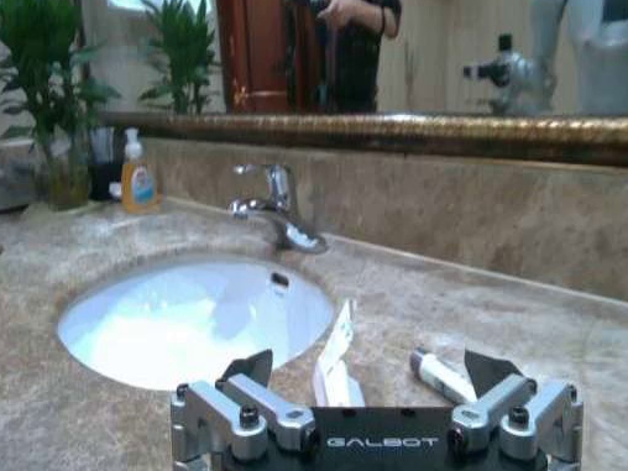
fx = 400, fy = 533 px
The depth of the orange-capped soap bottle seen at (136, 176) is 107.8 cm.
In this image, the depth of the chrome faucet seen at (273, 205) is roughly 71.8 cm.
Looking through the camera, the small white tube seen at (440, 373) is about 37.5 cm away.
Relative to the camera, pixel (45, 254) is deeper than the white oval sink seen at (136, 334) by 22.2 cm.
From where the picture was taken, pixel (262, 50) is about 244.1 cm away.
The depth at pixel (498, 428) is 12.7 cm.
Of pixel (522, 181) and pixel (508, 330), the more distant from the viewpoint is pixel (522, 181).
